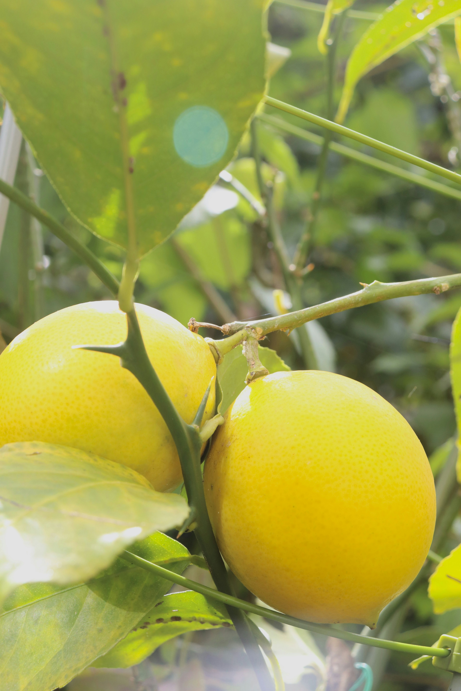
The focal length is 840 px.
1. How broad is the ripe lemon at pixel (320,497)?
Approximately 6.3 cm
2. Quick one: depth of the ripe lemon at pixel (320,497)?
Approximately 23.3 cm
